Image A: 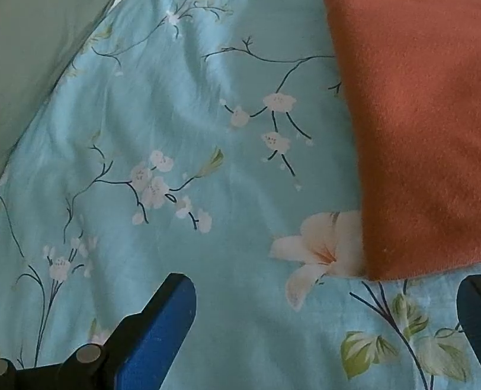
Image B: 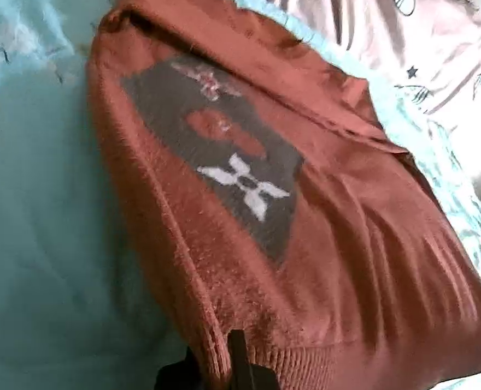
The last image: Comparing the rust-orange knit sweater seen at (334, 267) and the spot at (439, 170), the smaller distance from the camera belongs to the rust-orange knit sweater seen at (334, 267).
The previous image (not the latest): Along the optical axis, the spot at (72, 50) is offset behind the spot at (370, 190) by 24.4 centimetres.
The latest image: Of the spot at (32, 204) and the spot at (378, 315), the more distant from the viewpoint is the spot at (378, 315).
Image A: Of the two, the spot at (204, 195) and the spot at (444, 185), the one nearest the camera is the spot at (444, 185).
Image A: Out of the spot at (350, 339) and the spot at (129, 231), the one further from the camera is the spot at (129, 231).
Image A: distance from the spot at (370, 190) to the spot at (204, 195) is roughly 11.8 centimetres
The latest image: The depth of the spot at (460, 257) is 34.7 centimetres.
